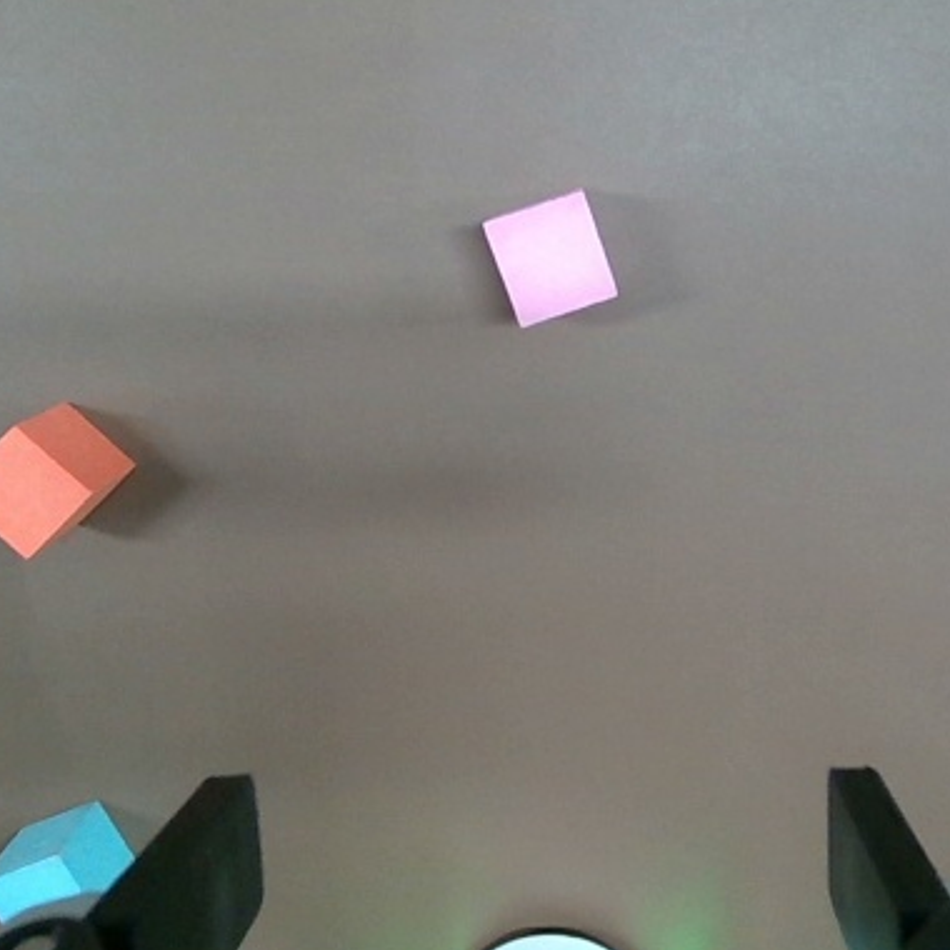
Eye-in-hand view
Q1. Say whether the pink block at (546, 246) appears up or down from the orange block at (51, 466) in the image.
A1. Up.

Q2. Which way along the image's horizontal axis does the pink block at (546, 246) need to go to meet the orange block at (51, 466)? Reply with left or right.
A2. Left.

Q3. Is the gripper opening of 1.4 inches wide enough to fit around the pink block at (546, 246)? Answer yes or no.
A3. No.

